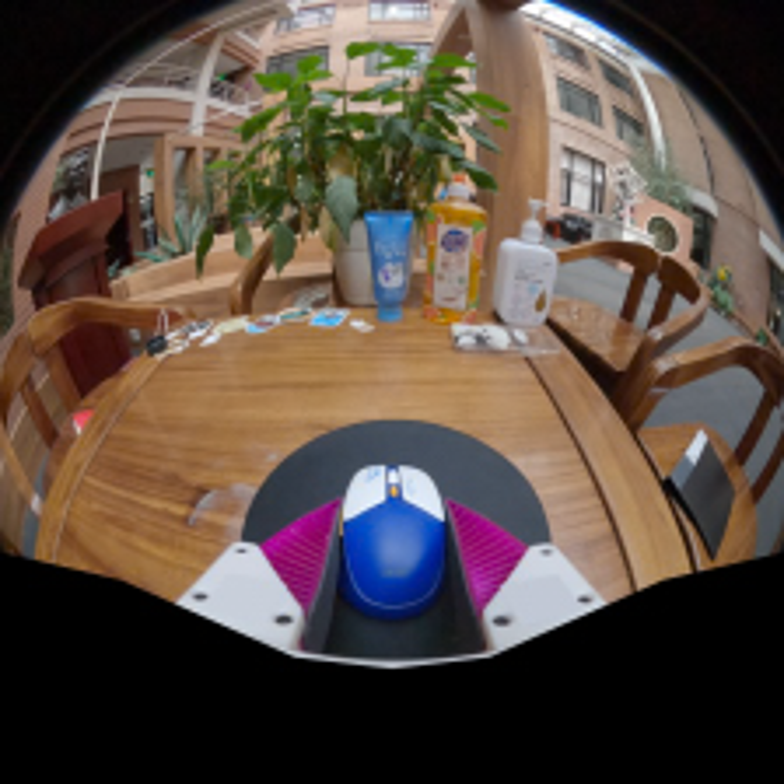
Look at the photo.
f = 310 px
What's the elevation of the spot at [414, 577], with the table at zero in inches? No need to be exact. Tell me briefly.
Measured up from the table, the spot at [414, 577] is at 2 in.

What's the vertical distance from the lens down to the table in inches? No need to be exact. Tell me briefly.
The camera is 8 in above the table.

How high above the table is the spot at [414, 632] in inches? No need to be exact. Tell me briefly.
Measured up from the table, the spot at [414, 632] is at 0 in.

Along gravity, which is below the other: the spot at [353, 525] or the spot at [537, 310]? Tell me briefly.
The one that's lower is the spot at [537, 310].

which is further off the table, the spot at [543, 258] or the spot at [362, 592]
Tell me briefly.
Of the spot at [543, 258] and the spot at [362, 592], the spot at [543, 258] is higher.

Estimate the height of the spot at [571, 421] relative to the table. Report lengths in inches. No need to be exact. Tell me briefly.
The spot at [571, 421] is 0 in above the table.

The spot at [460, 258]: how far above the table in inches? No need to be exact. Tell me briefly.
The spot at [460, 258] is 4 in above the table.

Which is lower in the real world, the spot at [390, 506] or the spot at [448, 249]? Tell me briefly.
The one that's lower is the spot at [390, 506].

